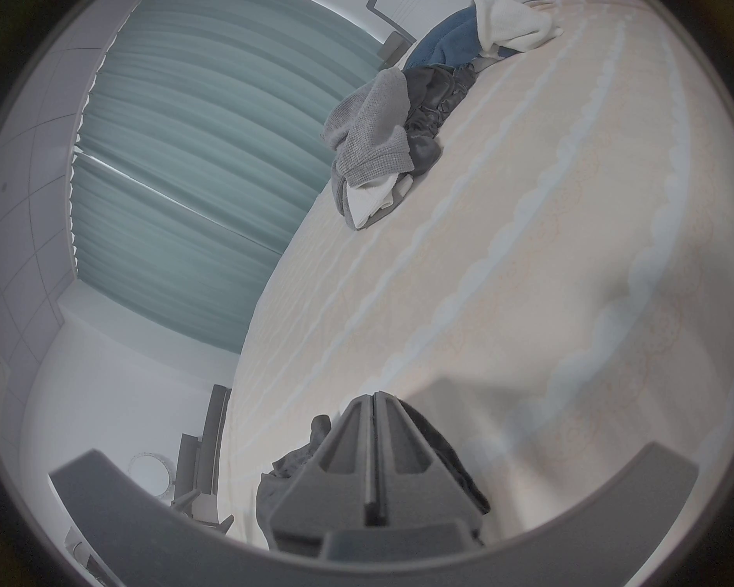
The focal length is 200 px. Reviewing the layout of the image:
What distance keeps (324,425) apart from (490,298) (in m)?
0.158

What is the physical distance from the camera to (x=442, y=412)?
9.9 cm

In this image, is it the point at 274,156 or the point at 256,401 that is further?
the point at 274,156

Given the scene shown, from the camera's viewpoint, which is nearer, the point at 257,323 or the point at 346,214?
the point at 346,214

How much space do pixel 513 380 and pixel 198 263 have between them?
83.71 inches

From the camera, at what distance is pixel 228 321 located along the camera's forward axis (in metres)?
1.944

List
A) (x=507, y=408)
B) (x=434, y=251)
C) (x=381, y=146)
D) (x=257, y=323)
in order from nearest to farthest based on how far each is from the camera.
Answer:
(x=507, y=408)
(x=434, y=251)
(x=381, y=146)
(x=257, y=323)

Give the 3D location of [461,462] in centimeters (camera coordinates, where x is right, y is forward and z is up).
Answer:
(4.7, 7.6, -8.4)

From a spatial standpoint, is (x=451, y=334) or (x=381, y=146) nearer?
(x=451, y=334)

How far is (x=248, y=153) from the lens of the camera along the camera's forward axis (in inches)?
42.35

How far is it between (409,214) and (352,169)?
8.4cm

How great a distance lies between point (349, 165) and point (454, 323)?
0.662ft

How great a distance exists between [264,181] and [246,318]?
140.6 cm

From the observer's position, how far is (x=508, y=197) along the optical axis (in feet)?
0.370

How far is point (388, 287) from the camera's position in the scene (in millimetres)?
186

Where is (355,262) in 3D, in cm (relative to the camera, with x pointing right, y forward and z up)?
(-1.5, 26.5, 4.1)

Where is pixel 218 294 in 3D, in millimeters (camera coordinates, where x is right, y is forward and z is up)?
(-1458, 1712, -7)

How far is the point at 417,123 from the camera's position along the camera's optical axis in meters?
0.219

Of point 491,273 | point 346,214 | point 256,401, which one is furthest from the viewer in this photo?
point 256,401

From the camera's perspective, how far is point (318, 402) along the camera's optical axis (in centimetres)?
20.4

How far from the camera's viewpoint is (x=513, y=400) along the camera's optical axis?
7.3 cm

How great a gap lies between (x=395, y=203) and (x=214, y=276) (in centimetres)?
198.1

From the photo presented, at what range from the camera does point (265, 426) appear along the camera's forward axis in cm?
31.5
